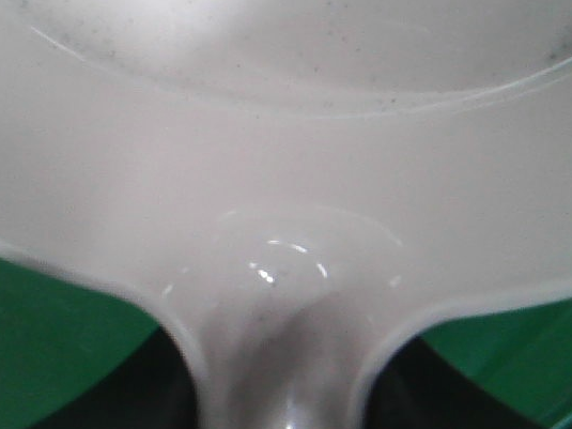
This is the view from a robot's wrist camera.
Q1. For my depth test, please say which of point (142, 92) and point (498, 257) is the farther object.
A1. point (142, 92)

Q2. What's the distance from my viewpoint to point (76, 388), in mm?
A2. 231

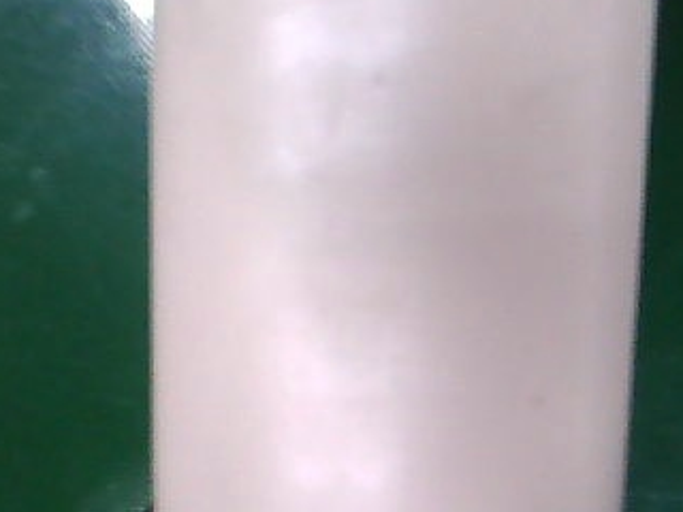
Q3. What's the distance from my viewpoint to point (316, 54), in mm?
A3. 76

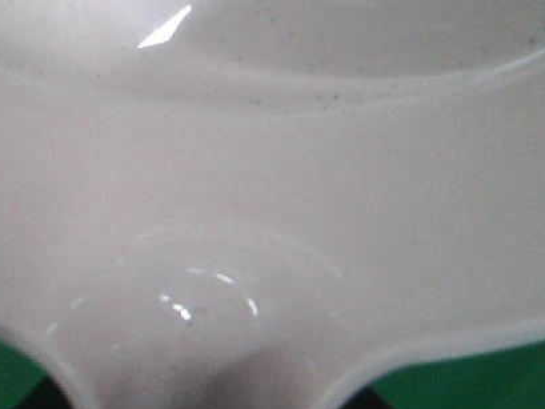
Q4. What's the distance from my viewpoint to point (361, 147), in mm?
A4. 137

